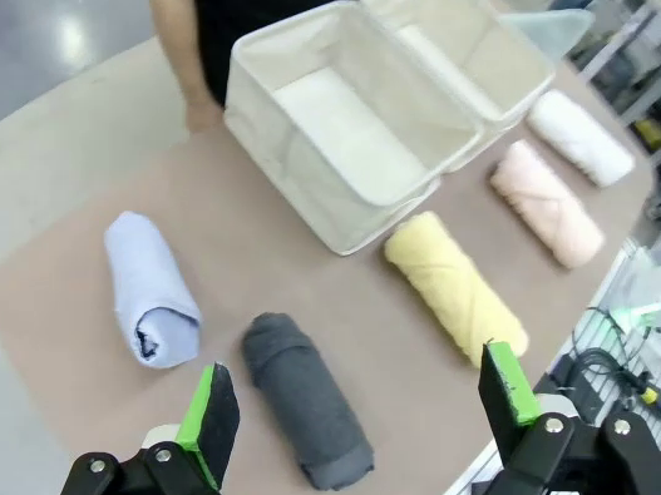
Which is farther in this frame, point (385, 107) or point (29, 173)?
point (29, 173)

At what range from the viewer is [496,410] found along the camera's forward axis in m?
0.114

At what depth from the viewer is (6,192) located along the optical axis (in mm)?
1334

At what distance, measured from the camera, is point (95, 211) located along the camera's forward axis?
0.535m

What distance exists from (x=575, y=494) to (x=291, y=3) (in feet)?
3.407

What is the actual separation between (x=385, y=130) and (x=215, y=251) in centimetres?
32.3

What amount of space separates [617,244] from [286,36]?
0.689 metres

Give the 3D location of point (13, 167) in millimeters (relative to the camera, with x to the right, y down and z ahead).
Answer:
(-1166, -290, 1371)

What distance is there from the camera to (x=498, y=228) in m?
0.680

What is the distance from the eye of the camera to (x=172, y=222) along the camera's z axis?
55.7cm

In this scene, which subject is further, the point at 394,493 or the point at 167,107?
the point at 167,107

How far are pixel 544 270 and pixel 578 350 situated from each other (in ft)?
0.902

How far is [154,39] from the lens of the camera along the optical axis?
1706mm

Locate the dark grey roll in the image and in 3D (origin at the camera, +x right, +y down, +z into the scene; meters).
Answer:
[306, 397], at (-0.024, 0.156, 0.455)

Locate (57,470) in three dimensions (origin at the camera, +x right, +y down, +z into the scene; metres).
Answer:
(-0.810, 0.682, 1.076)

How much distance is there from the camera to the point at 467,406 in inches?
22.46

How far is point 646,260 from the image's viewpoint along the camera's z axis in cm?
92.6

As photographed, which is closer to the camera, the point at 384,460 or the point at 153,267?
the point at 153,267
